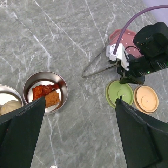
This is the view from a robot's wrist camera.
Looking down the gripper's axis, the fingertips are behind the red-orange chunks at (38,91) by 14.6 cm.
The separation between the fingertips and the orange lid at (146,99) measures 44.9 cm.
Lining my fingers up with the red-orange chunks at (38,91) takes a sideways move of 12.7 cm left.
